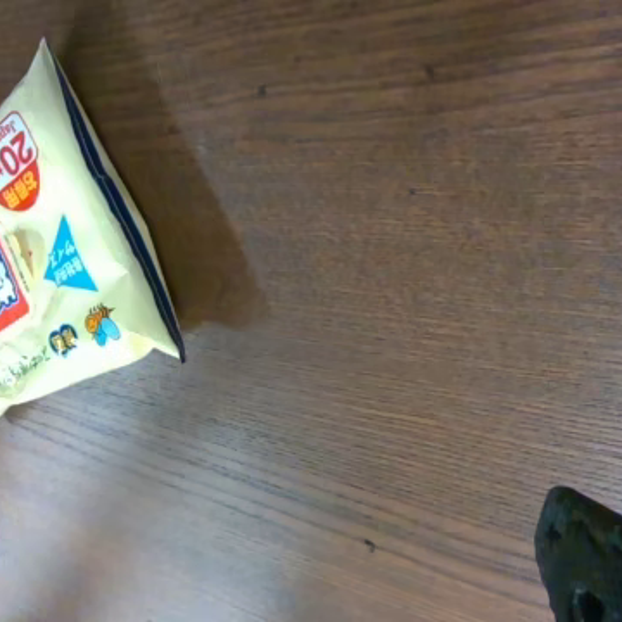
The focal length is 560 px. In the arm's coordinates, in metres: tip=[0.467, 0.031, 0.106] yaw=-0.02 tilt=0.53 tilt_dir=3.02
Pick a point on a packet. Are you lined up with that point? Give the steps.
Packet: pixel (16, 277)
Where the gripper would land: (436, 308)
Gap right in the image ≈ -0.174 m
Gap up in the image ≈ -0.010 m (measured parallel to the ground, though from here the point appears above the landing spot)
Image right, in the arm's axes = (cos(yaw), sin(yaw)) = (cos(-0.02), sin(-0.02)) = (1.000, -0.020)
Image up, in the arm's axes = (-sin(yaw), cos(yaw)) = (0.020, 1.000)
Move = gap right × image right + gap up × image up = -0.174 × (1.000, -0.020) + (-0.010) × (0.020, 1.000) = (-0.174, -0.007) m
Goal = tip + move = (0.467, 0.031) + (-0.174, -0.007) = (0.293, 0.024) m
Length of the move = √((-0.174)² + (-0.007)²) = 0.174 m
Lined up (within 0.02 m)? 0.174 ≥ 0.02, so no
